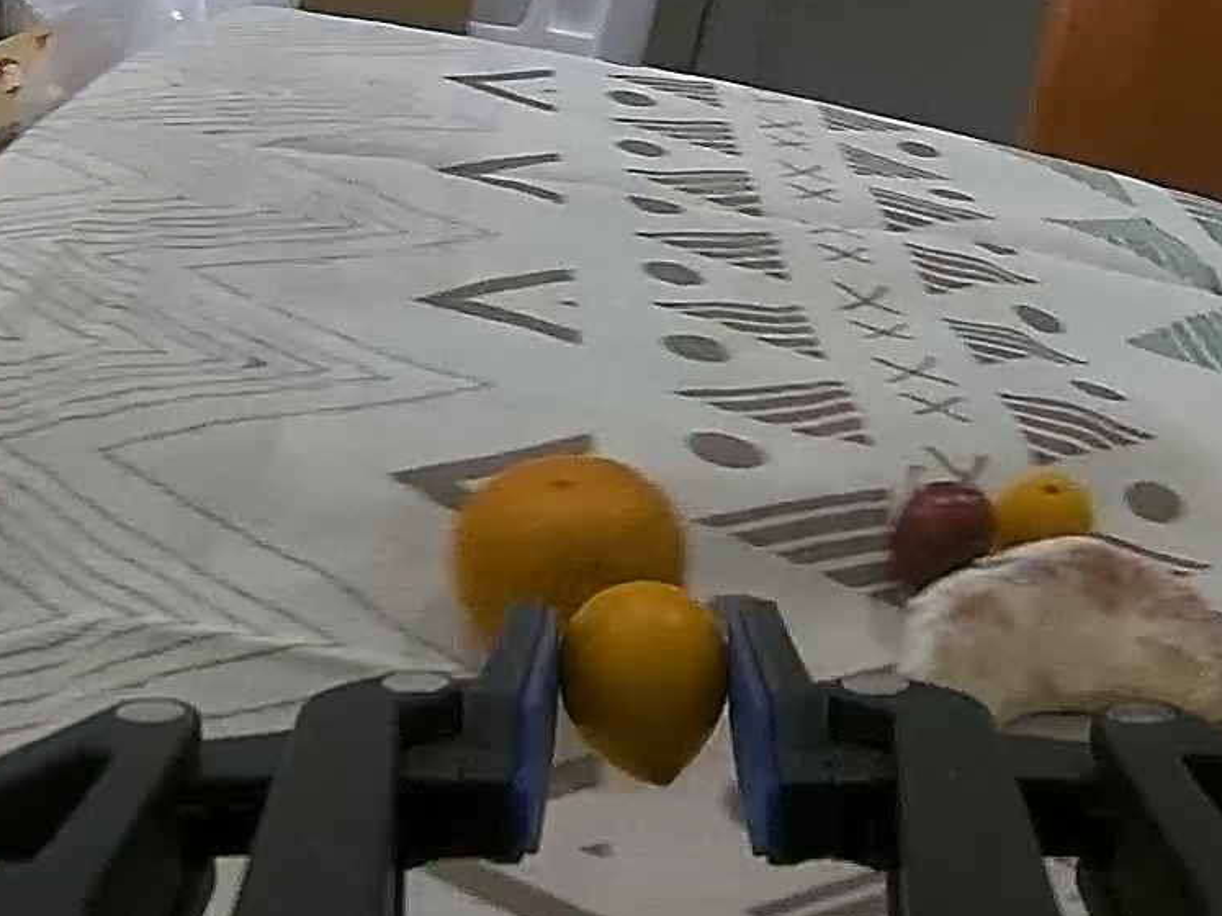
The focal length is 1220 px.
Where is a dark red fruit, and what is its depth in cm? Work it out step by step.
Location: (947, 522)
Edges: (888, 554), (991, 499)
Span in the image = √((991 − 888)² + (554 − 499)²) = 117 px
Actual span ≈ 2.7 cm
Depth = focal length × actual span ÷ span in the image = 1220 × 2.7 ÷ 117 = 28.2 cm
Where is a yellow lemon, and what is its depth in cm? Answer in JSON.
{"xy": [638, 655], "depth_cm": 13.4}
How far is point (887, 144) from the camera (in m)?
0.51
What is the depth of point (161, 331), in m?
0.29
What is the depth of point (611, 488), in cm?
22.7
